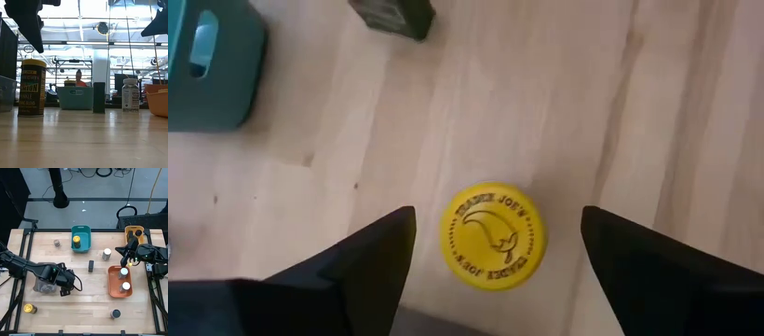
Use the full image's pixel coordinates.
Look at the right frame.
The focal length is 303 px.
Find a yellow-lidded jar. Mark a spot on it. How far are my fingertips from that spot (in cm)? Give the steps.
Where the fingertips would meet: at (495, 223), depth ≈ 11.0 cm
Yellow-lidded jar: at (493, 232), depth ≈ 13.2 cm
Ahead = object depth − fingertip depth = 13.2 − 11.0 = 2.2 cm
Right of the fingertips ≈ 0.1 cm
Down from the fingertips ≈ 0.8 cm
Total distance = √(ahead² + right² + down²) = √(2.2² + 0.1² + 0.8²) = 2.3 cm
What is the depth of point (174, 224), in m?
0.28
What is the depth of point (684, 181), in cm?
22.1
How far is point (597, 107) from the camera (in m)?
0.23
